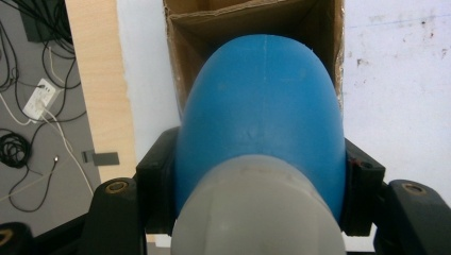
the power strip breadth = 10.8 centimeters
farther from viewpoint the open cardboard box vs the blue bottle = the open cardboard box
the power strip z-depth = 110.0 centimeters
